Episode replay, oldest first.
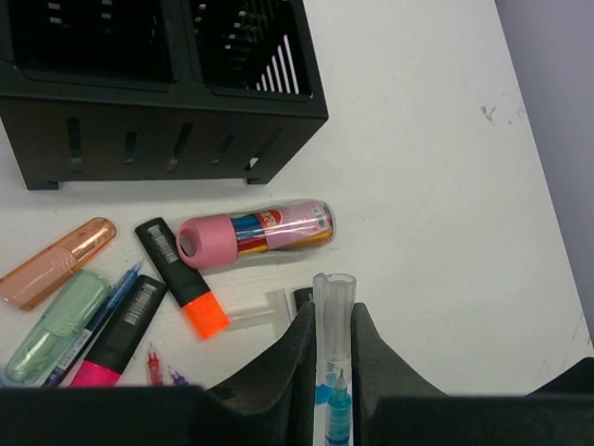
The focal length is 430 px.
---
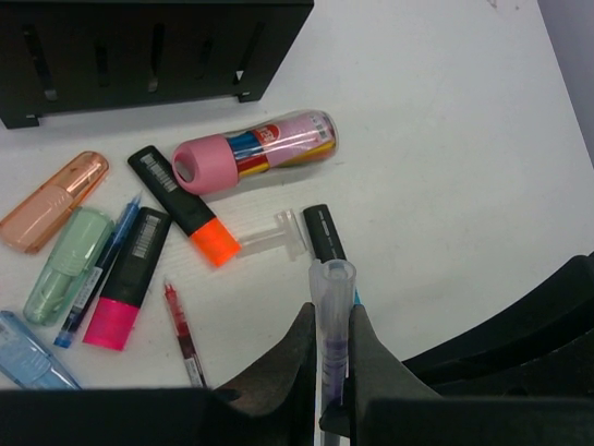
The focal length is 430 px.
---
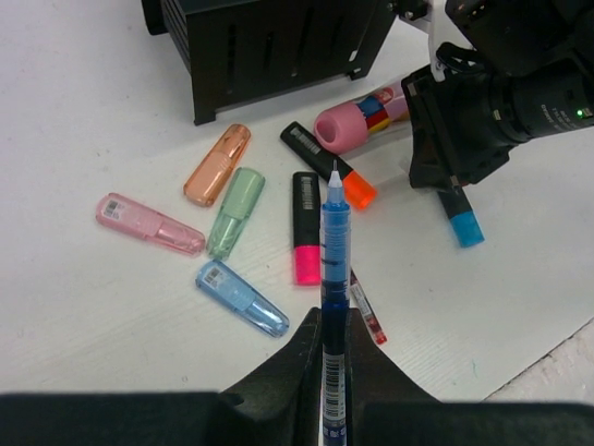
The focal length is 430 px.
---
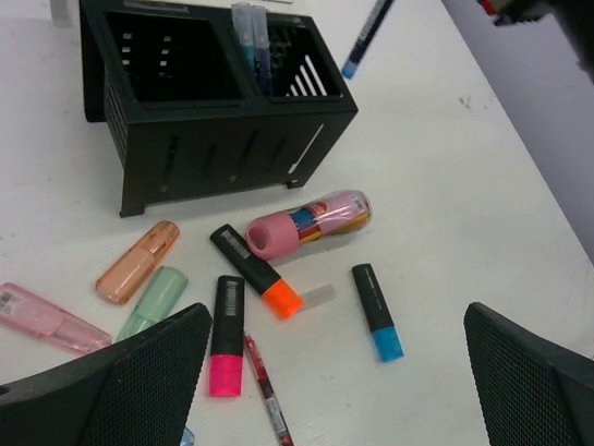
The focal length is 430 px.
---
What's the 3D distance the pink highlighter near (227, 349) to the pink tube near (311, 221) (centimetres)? The distance is about 14.2 cm.
